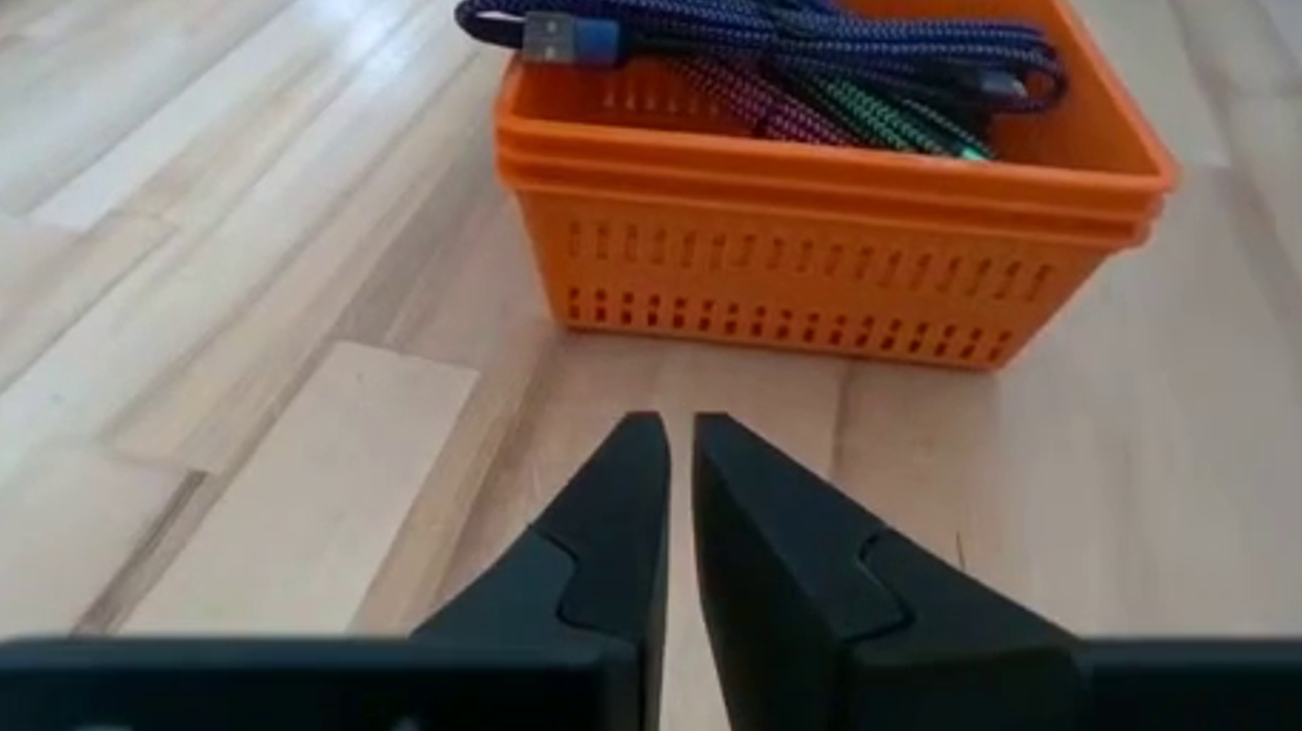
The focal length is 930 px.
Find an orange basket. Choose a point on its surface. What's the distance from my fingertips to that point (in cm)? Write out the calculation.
Where the fingertips would meet: at (684, 461), depth ≈ 11.0 cm
Orange basket: at (715, 235), depth ≈ 22.3 cm
Ahead = object depth - fingertip depth = 22.3 - 11.0 = 11.3 cm
Right of the fingertips ≈ 1.8 cm
Down from the fingertips ≈ -3.4 cm
Total distance = √(ahead² + right² + down²) = √(11.3² + 1.8² + (-3.4)²) = 11.9 cm
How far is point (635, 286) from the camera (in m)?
0.242
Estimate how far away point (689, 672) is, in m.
0.187
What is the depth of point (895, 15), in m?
0.286
